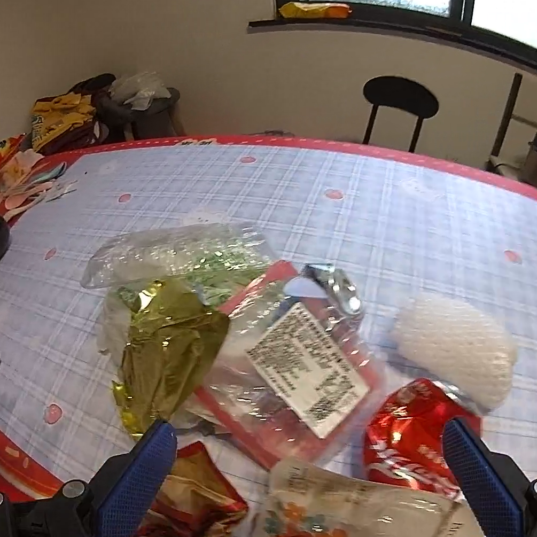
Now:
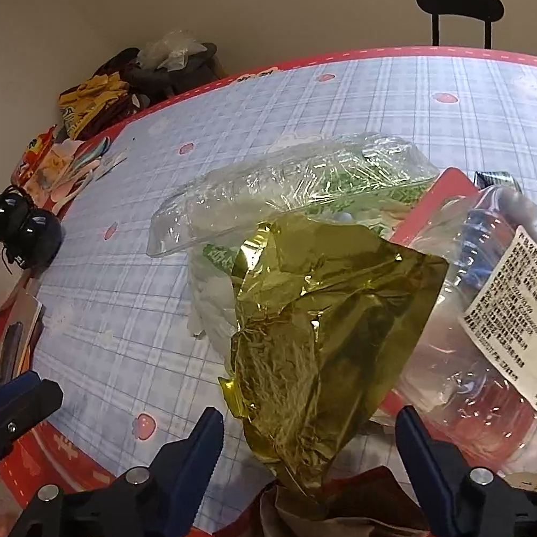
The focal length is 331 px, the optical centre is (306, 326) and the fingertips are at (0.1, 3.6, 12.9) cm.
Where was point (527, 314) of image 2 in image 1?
[298, 357]
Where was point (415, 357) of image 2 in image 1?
[219, 373]
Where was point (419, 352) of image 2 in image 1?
[223, 371]
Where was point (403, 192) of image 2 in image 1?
[250, 272]
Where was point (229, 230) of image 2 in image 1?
[137, 280]
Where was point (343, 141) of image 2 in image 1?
[223, 230]
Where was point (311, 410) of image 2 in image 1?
[156, 399]
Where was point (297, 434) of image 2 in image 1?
[148, 414]
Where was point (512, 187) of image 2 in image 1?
[329, 275]
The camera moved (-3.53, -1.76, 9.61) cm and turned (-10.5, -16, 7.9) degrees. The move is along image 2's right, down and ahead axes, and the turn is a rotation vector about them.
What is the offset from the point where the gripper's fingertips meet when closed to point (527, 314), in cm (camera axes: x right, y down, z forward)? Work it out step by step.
Same point in image 1: (298, 357)
Lens distortion: too large to triangulate
Depth by eye ≈ 11.2 cm
Right of the camera ≈ 8.9 cm
Down from the camera ≈ -0.5 cm
Offset = (right, down, depth) - fingertips = (8.9, -0.5, 11.2) - (0.1, 3.6, 12.9) = (8.8, -4.1, -1.7) cm
Is that point where the fingertips would close? no
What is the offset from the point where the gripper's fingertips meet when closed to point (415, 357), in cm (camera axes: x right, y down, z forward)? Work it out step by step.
Same point in image 1: (219, 373)
Lens distortion: too large to triangulate
Depth by eye ≈ 12.6 cm
Right of the camera ≈ 4.3 cm
Down from the camera ≈ 1.2 cm
Offset = (right, down, depth) - fingertips = (4.3, 1.2, 12.6) - (0.1, 3.6, 12.9) = (4.2, -2.4, -0.3) cm
Is that point where the fingertips would close? no
